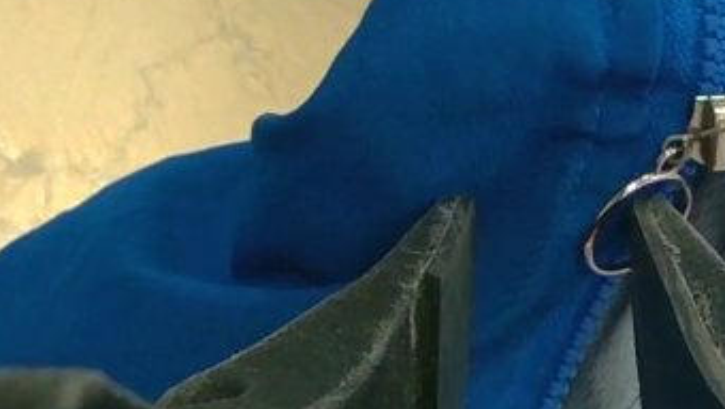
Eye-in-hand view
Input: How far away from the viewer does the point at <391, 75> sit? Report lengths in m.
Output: 0.135 m
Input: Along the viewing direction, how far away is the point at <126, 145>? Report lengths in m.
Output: 0.495 m
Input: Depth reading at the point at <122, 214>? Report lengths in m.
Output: 0.162 m
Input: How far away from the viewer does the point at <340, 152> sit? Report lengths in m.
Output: 0.140 m
